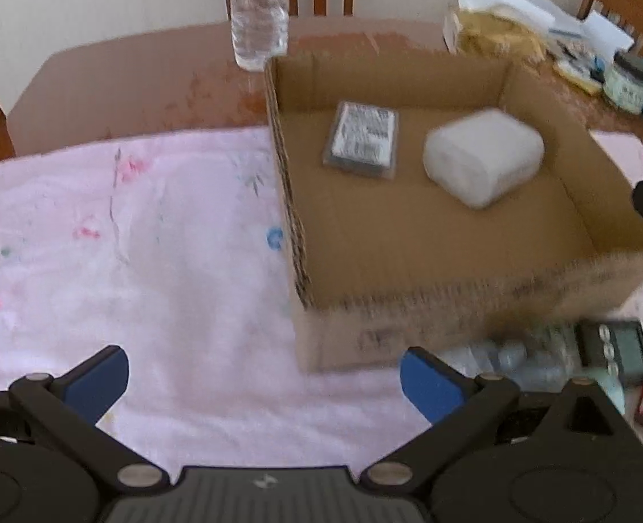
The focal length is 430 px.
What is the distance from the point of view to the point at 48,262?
268 mm

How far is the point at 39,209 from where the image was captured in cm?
29.8

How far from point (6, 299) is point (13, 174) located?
6.10 inches

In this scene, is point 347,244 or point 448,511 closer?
point 448,511

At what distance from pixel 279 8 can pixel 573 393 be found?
45.0cm

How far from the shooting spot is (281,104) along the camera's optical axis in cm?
35.9

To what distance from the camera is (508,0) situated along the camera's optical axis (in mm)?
415

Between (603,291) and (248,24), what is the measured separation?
1.361 ft

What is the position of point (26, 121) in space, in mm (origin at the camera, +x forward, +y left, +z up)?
(389, 340, 165)

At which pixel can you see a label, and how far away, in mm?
(362, 140), 329 mm

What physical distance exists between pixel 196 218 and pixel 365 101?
19.2 cm

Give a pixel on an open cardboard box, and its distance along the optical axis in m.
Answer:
[475, 317], 0.211 m

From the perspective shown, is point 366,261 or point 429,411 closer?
point 429,411

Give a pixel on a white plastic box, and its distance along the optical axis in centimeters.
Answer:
(484, 161), 27.9 centimeters

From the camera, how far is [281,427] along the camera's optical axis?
217mm

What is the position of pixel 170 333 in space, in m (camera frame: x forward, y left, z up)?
(0.243, 0.090, -0.044)

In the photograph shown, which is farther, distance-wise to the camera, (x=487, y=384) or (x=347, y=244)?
(x=347, y=244)

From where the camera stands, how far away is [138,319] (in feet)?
0.809

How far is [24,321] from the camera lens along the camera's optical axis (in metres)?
0.236

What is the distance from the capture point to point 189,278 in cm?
26.9
